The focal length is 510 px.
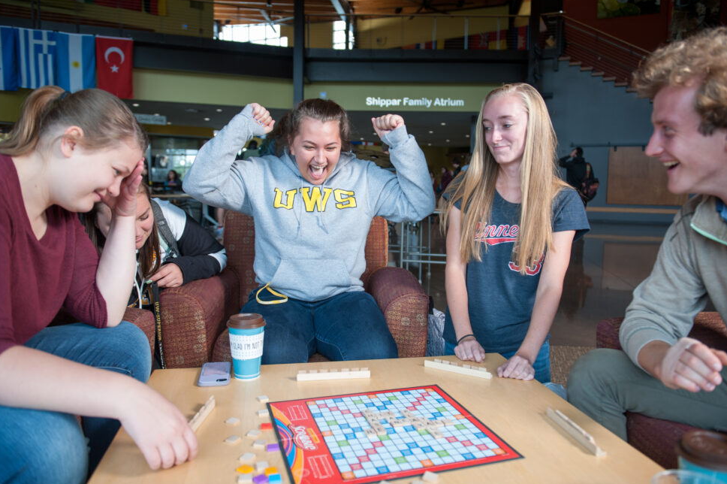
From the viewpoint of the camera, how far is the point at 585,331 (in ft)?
11.3

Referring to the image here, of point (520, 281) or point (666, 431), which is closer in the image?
point (666, 431)

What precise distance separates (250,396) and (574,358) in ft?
7.41

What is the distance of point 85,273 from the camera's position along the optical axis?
1324mm

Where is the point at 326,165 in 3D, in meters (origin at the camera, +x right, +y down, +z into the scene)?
(-0.15, -0.30, 2.00)

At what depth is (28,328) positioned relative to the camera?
1.14 m

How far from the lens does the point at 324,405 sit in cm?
111

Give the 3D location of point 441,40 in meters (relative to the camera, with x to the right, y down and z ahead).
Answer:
(1.82, -4.67, 11.74)

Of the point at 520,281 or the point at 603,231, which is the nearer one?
the point at 520,281

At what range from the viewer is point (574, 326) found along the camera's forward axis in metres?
3.55

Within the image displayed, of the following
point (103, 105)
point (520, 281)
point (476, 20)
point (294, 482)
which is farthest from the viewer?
point (476, 20)

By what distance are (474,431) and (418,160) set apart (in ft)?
4.11

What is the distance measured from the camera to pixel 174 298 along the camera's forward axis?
183cm

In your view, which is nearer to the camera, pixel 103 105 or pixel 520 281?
pixel 103 105

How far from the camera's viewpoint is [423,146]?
21.2 meters

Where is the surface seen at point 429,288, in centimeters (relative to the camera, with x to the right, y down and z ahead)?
(63, 44, 477)

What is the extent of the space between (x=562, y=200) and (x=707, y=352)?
903 mm

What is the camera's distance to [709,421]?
1.22m

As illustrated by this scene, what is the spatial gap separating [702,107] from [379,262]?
158 cm

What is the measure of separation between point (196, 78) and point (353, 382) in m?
10.2

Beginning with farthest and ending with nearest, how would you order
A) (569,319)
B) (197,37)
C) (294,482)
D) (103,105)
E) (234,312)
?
(197,37) > (569,319) > (234,312) > (103,105) > (294,482)

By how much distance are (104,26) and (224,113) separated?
3108 mm

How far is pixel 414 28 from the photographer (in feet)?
39.0
